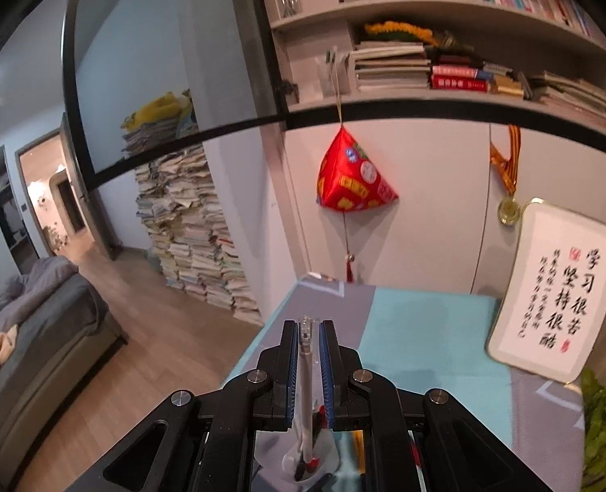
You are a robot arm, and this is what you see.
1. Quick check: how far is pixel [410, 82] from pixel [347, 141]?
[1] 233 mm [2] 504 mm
[1]
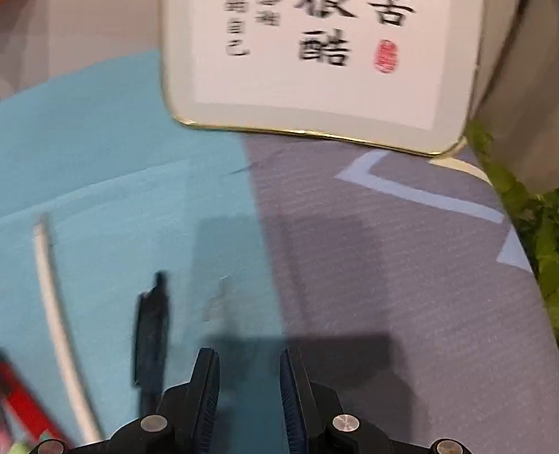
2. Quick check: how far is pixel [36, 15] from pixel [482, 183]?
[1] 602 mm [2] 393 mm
[1]
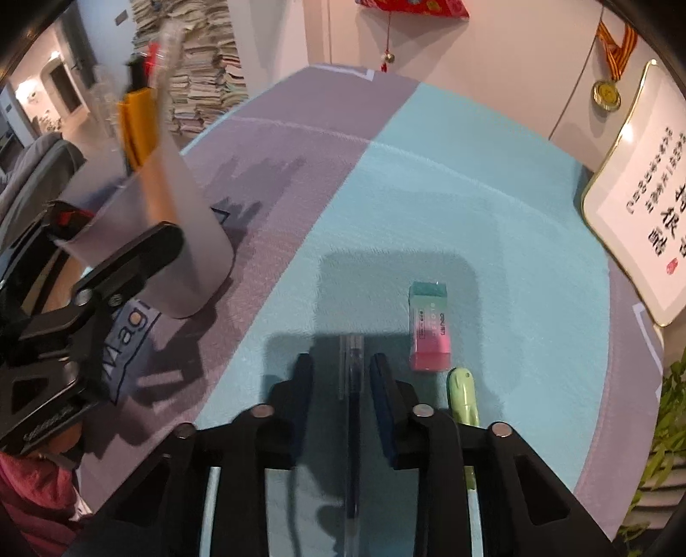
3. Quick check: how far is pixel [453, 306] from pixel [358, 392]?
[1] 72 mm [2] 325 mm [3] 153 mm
[1]
